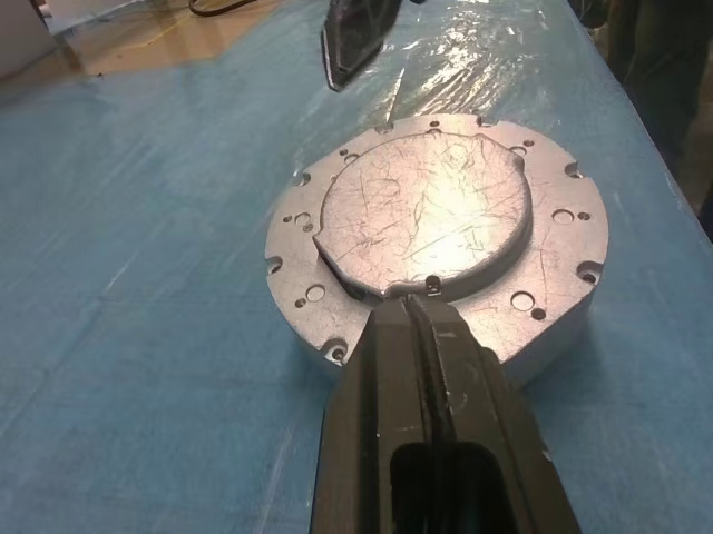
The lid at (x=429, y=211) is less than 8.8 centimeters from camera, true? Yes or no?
No.
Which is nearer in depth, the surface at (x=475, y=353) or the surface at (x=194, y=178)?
The surface at (x=475, y=353).
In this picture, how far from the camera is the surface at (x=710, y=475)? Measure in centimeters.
Approximately 10.0 centimeters.
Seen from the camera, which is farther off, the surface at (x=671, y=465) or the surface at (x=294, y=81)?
The surface at (x=294, y=81).
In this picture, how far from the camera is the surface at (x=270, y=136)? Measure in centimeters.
Approximately 28.2 centimeters.
